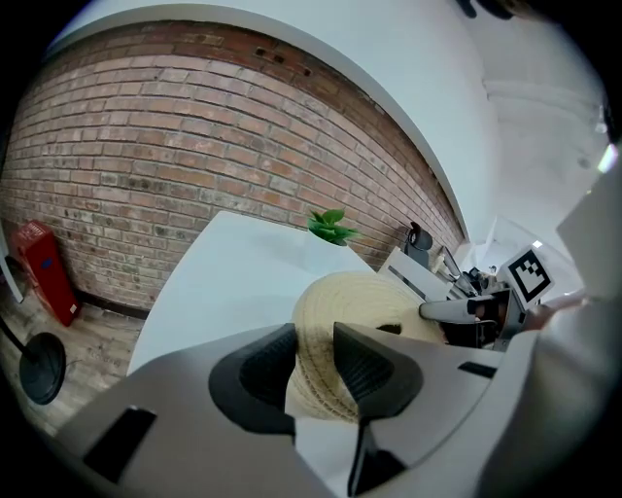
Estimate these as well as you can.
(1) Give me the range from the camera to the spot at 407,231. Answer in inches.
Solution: 40.7 inches.
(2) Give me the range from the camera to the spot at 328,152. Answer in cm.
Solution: Estimated at 55.2 centimetres.
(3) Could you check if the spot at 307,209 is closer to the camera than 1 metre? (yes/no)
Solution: yes
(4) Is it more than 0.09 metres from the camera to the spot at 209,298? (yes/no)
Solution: yes
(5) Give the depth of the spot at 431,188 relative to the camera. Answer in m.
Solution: It's about 0.903 metres away.
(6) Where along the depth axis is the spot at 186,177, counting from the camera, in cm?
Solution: The depth is 40.2 centimetres.
